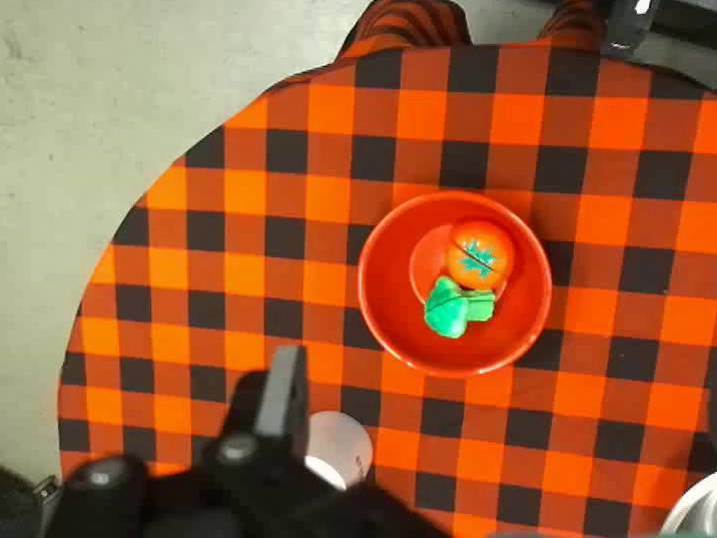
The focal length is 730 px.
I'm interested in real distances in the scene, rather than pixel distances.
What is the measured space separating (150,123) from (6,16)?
0.402m

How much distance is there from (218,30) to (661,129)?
1123mm

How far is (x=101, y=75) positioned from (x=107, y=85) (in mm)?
25

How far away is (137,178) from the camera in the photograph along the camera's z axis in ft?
5.408

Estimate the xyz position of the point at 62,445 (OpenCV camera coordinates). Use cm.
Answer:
(-34.1, 20.4, 84.7)

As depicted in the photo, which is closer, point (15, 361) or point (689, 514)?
point (689, 514)

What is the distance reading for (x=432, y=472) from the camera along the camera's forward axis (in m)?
0.724

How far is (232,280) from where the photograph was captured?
739mm

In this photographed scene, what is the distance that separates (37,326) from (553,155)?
61.14 inches

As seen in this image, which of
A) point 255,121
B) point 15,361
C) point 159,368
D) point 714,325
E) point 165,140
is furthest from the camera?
point 15,361

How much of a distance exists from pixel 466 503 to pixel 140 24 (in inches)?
49.30

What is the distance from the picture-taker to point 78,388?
822 mm

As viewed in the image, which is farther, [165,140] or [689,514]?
[165,140]

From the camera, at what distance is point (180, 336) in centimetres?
77.1

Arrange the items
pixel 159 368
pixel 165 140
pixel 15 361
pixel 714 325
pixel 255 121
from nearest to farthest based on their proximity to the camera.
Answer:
pixel 714 325, pixel 255 121, pixel 159 368, pixel 165 140, pixel 15 361

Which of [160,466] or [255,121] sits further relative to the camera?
[160,466]

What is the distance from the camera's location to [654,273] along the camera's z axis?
0.625 metres

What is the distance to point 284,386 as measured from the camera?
0.136 meters

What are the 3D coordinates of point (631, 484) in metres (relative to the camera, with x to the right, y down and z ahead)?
(0.254, 0.200, 0.673)

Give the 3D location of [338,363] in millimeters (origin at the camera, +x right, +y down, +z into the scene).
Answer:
(-19, 94, 726)

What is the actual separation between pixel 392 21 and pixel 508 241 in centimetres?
33.8

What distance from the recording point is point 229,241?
0.731 meters

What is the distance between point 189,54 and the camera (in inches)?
60.84
